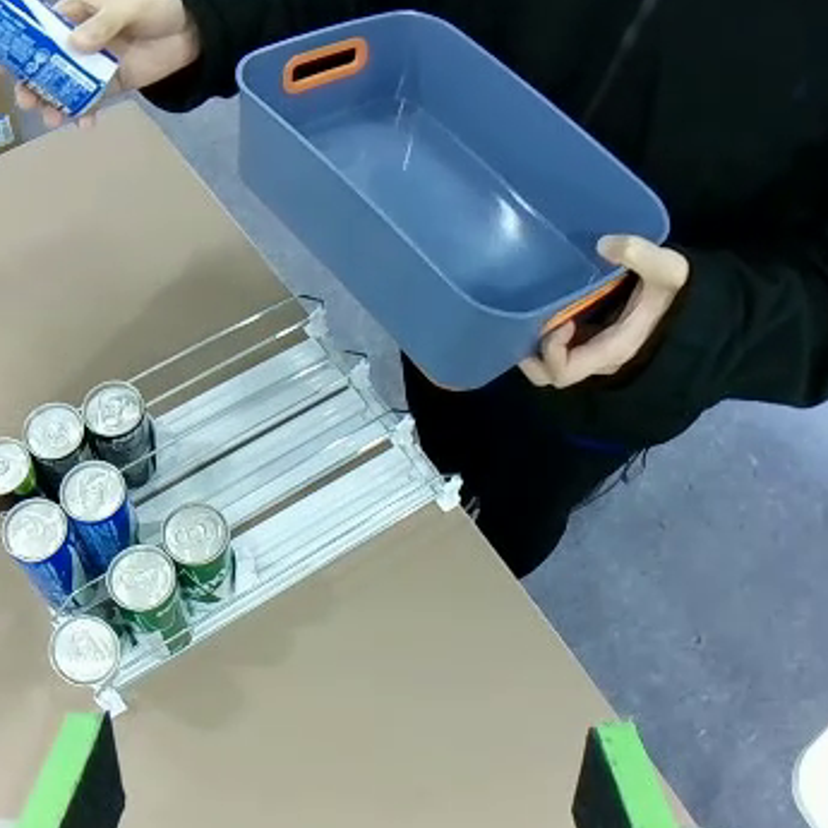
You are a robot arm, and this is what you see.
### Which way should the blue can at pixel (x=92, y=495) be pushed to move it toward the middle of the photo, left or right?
right

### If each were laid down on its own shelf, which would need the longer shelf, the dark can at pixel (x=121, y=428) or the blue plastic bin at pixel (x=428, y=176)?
the blue plastic bin

